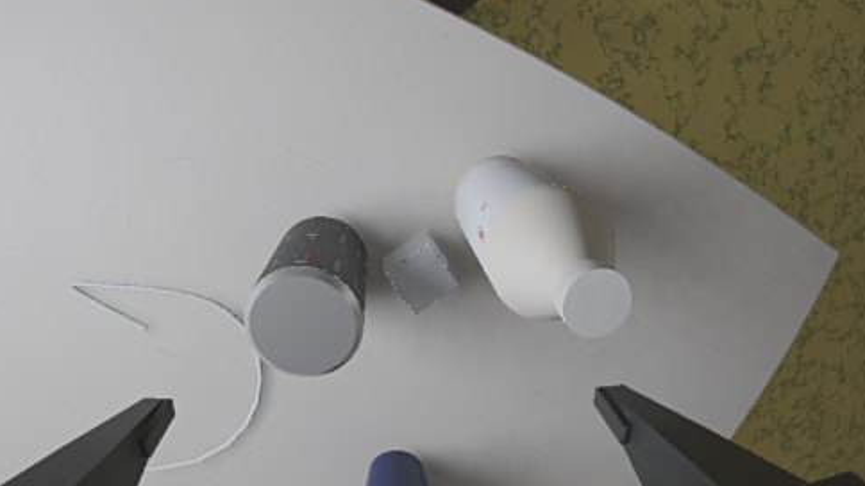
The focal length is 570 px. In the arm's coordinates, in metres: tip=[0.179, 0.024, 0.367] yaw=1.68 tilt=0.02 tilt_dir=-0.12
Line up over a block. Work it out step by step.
Block: at (420, 272)
Where the gripper would land: (380, 185)
Error right in the picture ≈ 0.026 m
Error up in the picture ≈ -0.053 m
Picture right, in the arm's axes = (cos(yaw), sin(yaw)) = (cos(1.68), sin(1.68)) = (-0.109, 0.994)
Picture up, in the arm's axes = (-sin(yaw), cos(yaw)) = (-0.994, -0.109)
Move = error right * picture right + error up * picture up = 0.026 * (-0.109, 0.994) + (-0.053) * (-0.994, -0.109) = (0.050, 0.032) m
Goal = tip + move = (0.179, 0.024) + (0.050, 0.032) = (0.229, 0.056) m
Length of the move = sqrt(0.050^2 + 0.032^2) = 0.059 m
Lined up before the move (within 0.02 m)? 0.059 >= 0.02, so no
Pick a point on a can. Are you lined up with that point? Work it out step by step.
Can: at (310, 299)
Where the gripper would land: (380, 185)
Error right in the picture ≈ -0.037 m
Error up in the picture ≈ -0.037 m
Picture right, in the arm's axes = (cos(yaw), sin(yaw)) = (cos(1.68), sin(1.68)) = (-0.109, 0.994)
Picture up, in the arm's axes = (-sin(yaw), cos(yaw)) = (-0.994, -0.109)
Move = error right * picture right + error up * picture up = -0.037 * (-0.109, 0.994) + (-0.037) * (-0.994, -0.109) = (0.041, -0.033) m
Goal = tip + move = (0.179, 0.024) + (0.041, -0.033) = (0.220, -0.009) m
Length of the move = sqrt(0.041^2 + (-0.033)^2) = 0.053 m
Lined up (within 0.02 m)? 0.053 >= 0.02, so no
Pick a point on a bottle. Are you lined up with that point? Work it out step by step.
Bottle: at (542, 245)
Where the gripper would land: (380, 185)
Error right in the picture ≈ 0.072 m
Error up in the picture ≈ 0.001 m
Picture right, in the arm's axes = (cos(yaw), sin(yaw)) = (cos(1.68), sin(1.68)) = (-0.109, 0.994)
Picture up, in the arm's axes = (-sin(yaw), cos(yaw)) = (-0.994, -0.109)
Move = error right * picture right + error up * picture up = 0.072 * (-0.109, 0.994) + 0.001 * (-0.994, -0.109) = (-0.009, 0.071) m
Goal = tip + move = (0.179, 0.024) + (-0.009, 0.071) = (0.170, 0.095) m
Length of the move = sqrt((-0.009)^2 + 0.071^2) = 0.072 m
Lined up (within 0.02 m)? 0.072 >= 0.02, so no
